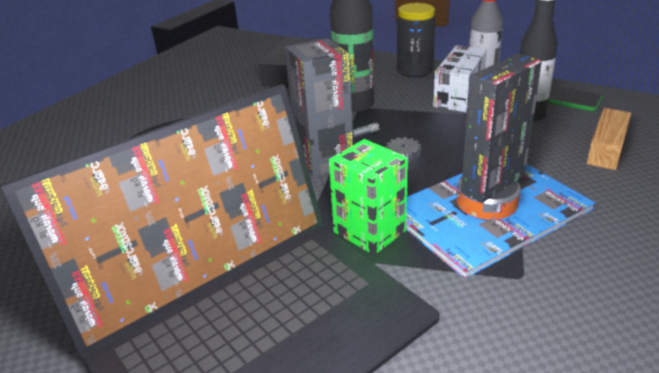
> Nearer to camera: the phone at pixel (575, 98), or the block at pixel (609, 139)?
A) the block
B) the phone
A
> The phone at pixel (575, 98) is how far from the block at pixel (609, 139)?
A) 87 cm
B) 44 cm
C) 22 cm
C
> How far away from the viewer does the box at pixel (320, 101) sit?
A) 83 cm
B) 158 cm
A
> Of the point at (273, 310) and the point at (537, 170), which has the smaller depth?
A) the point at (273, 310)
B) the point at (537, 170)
A
